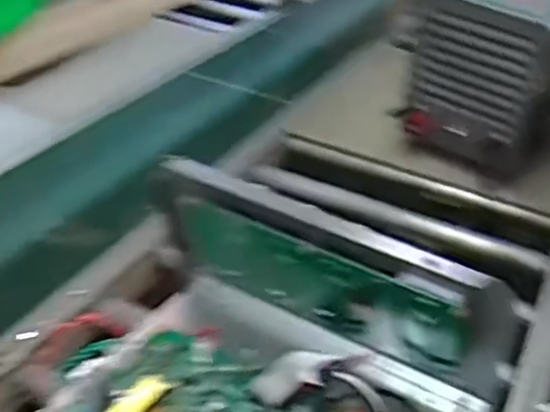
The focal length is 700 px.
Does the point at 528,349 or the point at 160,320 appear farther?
the point at 528,349

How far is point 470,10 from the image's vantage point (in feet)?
4.023

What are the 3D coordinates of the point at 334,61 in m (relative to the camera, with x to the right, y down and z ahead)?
(0.176, -0.417, 2.035)

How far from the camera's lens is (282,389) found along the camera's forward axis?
0.432 metres

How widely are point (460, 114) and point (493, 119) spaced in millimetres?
84

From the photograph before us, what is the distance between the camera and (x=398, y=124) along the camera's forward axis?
144.4 centimetres

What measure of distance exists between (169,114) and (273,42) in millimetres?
768

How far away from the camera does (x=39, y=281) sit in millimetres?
1190

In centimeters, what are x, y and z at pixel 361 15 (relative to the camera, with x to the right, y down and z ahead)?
(26.7, -57.9, 212.3)

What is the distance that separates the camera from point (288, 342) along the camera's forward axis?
55.2 centimetres

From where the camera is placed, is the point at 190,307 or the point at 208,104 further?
the point at 208,104

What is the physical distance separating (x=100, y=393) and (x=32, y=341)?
585 millimetres

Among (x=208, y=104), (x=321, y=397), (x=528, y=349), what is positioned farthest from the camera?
(x=208, y=104)

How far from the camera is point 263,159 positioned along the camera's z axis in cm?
153.6

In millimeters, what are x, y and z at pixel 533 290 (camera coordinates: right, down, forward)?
(426, 139, 1108)

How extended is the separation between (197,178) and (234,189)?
0.025 m

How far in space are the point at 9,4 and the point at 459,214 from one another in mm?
869

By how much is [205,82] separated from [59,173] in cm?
36.4

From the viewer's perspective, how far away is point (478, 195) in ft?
4.358

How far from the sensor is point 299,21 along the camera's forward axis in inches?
88.68

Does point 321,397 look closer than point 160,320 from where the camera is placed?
Yes

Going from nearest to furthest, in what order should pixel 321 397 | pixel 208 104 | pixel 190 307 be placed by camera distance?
1. pixel 321 397
2. pixel 190 307
3. pixel 208 104

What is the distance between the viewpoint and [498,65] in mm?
1206
